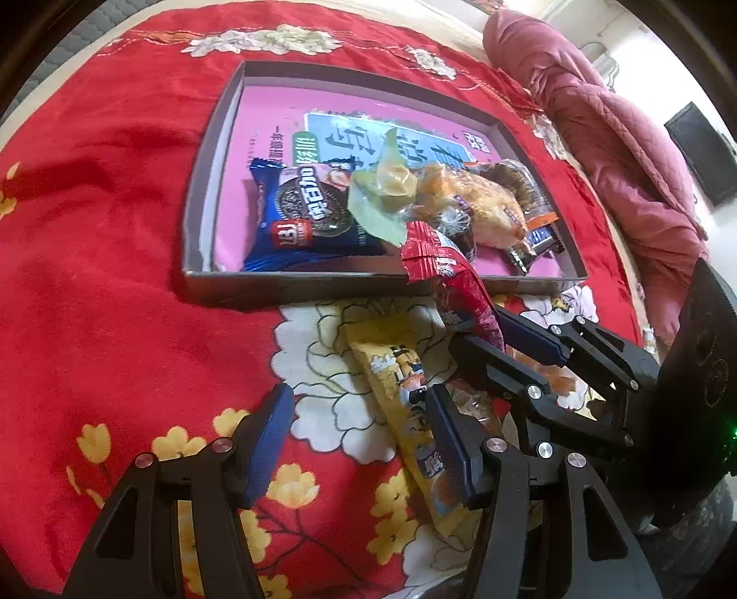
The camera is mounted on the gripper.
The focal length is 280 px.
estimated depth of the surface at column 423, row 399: 4.9 inches.
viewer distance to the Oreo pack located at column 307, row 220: 5.1 inches.
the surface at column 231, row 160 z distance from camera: 6.0 inches.
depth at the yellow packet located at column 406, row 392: 5.0 inches.
